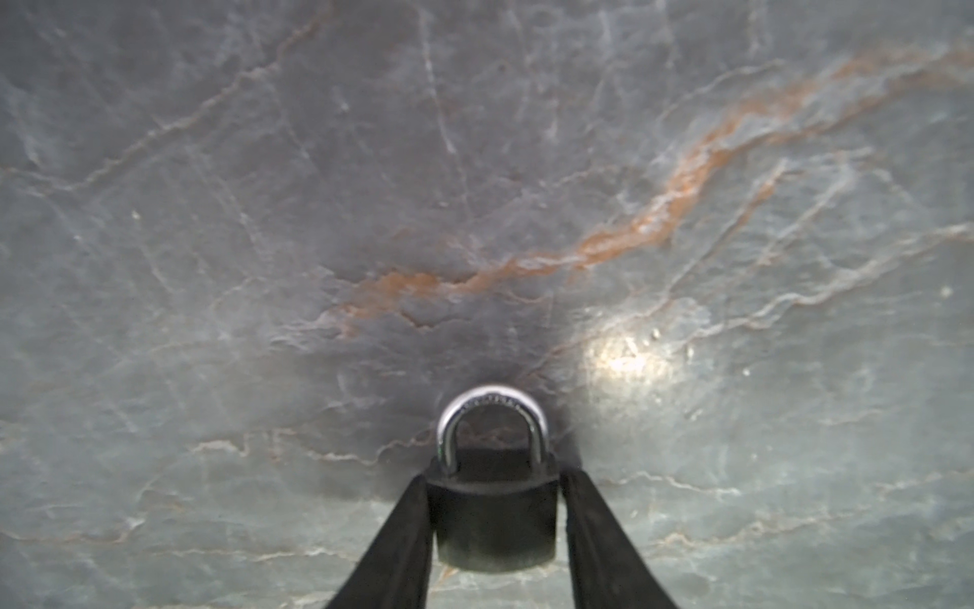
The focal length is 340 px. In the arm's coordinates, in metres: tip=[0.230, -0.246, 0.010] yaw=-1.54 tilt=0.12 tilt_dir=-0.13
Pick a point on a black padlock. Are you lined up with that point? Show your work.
Black padlock: pixel (492, 521)
Going straight down, the gripper lands at: (490, 498)
Error right in the image ≈ 0.000 m
Error up in the image ≈ 0.005 m, ignoring height (the point only appears below the landing spot because of the viewpoint)
Image right, in the arm's axes = (cos(yaw), sin(yaw)) = (cos(-1.54), sin(-1.54)) = (0.031, -1.000)
Image up, in the arm's axes = (-sin(yaw), cos(yaw)) = (1.000, 0.031)
Move = error right × image right + error up × image up = 0.000 × (0.031, -1.000) + 0.005 × (1.000, 0.031) = (0.005, 0.000) m
Target = tip + move = (0.230, -0.246) + (0.005, 0.000) = (0.235, -0.246) m
Length of the move = √(0.005² + 0.000²) = 0.005 m
Lined up (within 0.02 m)? 0.005 < 0.02, so yes
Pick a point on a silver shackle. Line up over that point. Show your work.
Silver shackle: pixel (492, 416)
Going straight down, the gripper lands at: (490, 498)
Error right in the image ≈ 0.001 m
Error up in the image ≈ 0.024 m
Image right, in the arm's axes = (cos(yaw), sin(yaw)) = (cos(-1.54), sin(-1.54)) = (0.031, -1.000)
Image up, in the arm's axes = (-sin(yaw), cos(yaw)) = (1.000, 0.031)
Move = error right × image right + error up × image up = 0.001 × (0.031, -1.000) + 0.024 × (1.000, 0.031) = (0.024, 0.000) m
Target = tip + move = (0.230, -0.246) + (0.024, 0.000) = (0.254, -0.246) m
Length of the move = √(0.024² + 0.000²) = 0.024 m
Already lined up (within 0.02 m)? 0.024 ≥ 0.02, so no
